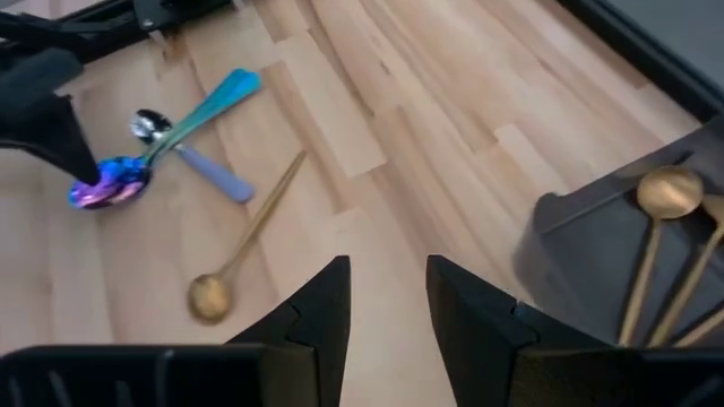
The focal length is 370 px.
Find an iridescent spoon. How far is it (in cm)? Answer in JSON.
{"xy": [127, 171], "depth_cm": 34.1}
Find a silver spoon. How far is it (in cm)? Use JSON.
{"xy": [152, 124], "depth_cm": 37.1}
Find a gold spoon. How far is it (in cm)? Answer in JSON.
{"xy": [209, 297], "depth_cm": 29.0}
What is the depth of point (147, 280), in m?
0.31
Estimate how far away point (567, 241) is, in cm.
28.3
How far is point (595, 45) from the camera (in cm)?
36.3
